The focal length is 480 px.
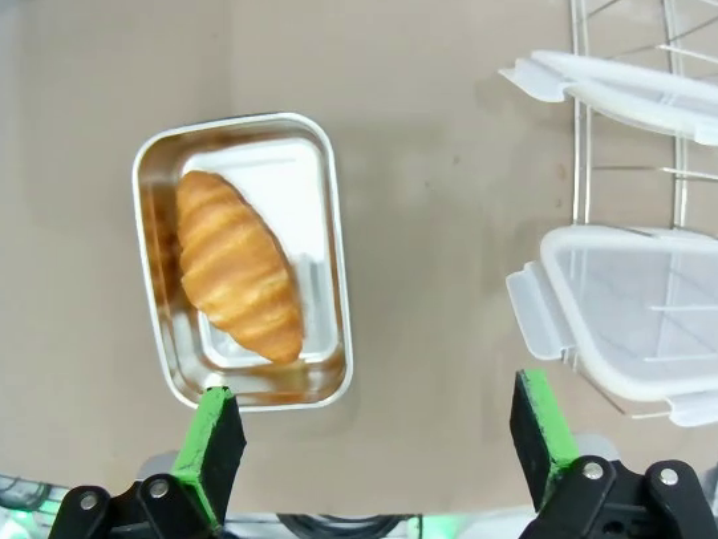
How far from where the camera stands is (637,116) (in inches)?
6.44

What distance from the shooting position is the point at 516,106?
314mm

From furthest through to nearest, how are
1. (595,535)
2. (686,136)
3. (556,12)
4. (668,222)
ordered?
(668,222)
(556,12)
(686,136)
(595,535)

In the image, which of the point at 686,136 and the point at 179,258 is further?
the point at 179,258

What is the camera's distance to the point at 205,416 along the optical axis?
0.116 meters

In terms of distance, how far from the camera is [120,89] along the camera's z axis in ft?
1.038

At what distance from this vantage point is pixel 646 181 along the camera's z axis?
0.321 meters

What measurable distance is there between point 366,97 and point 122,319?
0.823 feet

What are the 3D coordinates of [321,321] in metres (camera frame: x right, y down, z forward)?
(-0.027, 0.038, 0.348)

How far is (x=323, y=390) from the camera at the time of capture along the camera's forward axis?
1.075ft

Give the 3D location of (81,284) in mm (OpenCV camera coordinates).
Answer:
(-225, 12, 347)

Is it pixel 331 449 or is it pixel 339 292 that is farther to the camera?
pixel 331 449

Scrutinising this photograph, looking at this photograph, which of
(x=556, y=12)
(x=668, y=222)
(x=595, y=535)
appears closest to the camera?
(x=595, y=535)

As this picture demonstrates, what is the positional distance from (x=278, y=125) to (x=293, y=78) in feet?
0.169

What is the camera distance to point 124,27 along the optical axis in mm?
306

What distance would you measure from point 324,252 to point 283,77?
0.126 m

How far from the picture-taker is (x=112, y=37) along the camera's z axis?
0.308 metres

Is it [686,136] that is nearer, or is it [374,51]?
[686,136]

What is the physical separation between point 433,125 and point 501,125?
0.048 m

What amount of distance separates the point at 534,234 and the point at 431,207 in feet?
0.254

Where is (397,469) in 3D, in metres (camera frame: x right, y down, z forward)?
(0.031, 0.164, 0.373)

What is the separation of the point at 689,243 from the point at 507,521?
41.2cm

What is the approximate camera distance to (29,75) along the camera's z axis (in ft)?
1.027
